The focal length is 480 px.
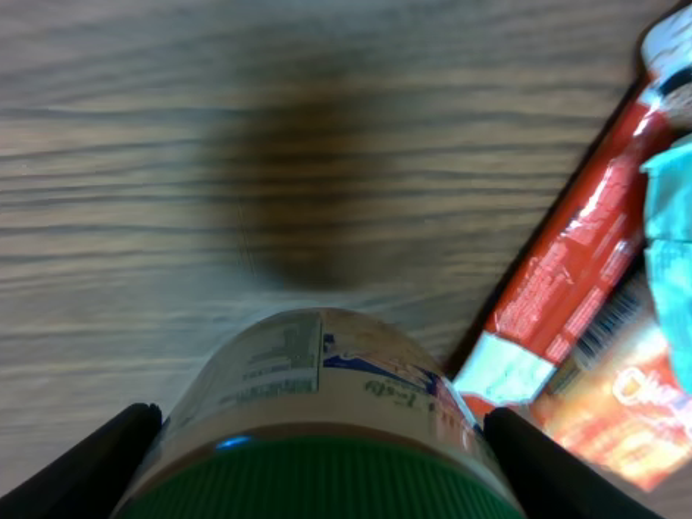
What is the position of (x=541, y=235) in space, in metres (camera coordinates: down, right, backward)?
(-0.008, 0.063, -0.157)

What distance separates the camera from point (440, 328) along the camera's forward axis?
17.1 cm

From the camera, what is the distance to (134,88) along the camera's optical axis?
131mm

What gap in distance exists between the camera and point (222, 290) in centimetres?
15.8

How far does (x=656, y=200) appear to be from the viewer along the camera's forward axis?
0.13m

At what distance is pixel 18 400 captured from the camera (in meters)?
0.17

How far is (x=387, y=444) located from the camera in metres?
0.07

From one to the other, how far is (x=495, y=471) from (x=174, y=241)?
0.12 meters

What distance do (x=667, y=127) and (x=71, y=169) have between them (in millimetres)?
174

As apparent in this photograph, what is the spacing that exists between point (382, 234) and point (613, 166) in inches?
2.81

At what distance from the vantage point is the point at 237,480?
0.06 meters

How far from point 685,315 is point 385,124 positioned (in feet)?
0.33

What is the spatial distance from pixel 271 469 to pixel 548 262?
0.407ft

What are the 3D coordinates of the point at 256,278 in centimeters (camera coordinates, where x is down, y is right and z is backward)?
(0.6, -3.0, -15.7)

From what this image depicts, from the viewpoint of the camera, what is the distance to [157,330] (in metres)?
0.16

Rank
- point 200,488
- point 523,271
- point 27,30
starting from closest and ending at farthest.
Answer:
1. point 200,488
2. point 27,30
3. point 523,271

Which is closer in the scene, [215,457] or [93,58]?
[215,457]

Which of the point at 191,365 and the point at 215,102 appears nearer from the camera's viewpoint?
the point at 215,102

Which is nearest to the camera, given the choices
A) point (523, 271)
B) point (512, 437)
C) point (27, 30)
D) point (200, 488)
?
point (200, 488)

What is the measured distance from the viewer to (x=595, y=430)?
6.53 inches

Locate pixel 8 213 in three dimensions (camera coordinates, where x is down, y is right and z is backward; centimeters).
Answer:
(-1.4, -10.4, -14.1)

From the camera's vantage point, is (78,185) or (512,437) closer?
(512,437)

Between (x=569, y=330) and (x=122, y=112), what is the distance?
0.512ft
